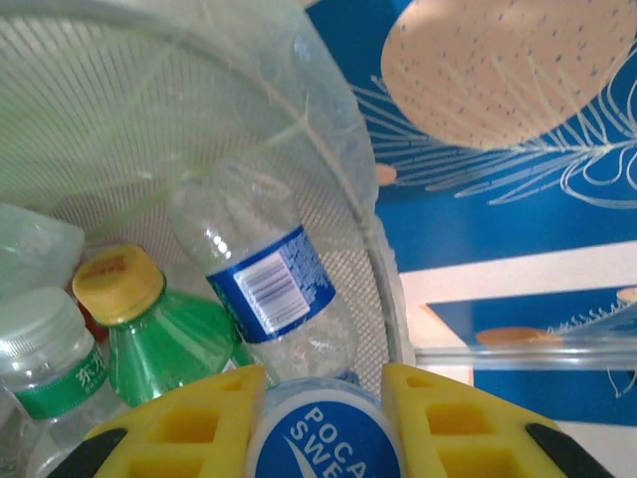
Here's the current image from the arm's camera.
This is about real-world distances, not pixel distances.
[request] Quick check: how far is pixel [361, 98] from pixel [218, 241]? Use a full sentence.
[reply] Measured point to point, pixel [361, 98] and pixel [218, 241] are 0.218 meters apart.
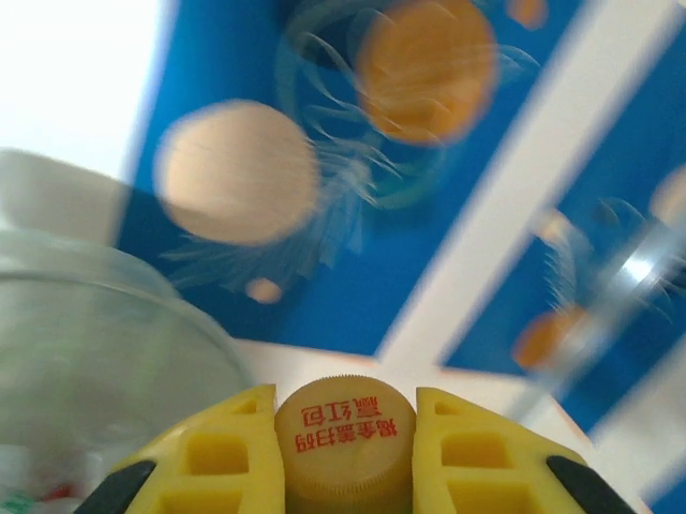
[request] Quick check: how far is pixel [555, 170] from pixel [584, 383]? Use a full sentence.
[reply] Measured point to point, pixel [555, 170] and pixel [584, 383] are 0.447 meters apart.
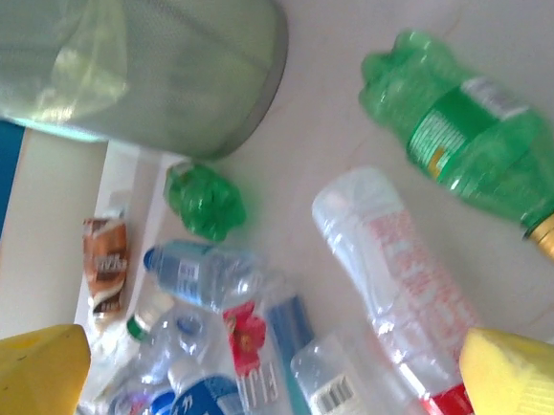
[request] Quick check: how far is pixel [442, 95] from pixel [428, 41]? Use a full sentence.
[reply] Measured point to point, pixel [442, 95] and pixel [428, 41] are 0.048 meters apart.
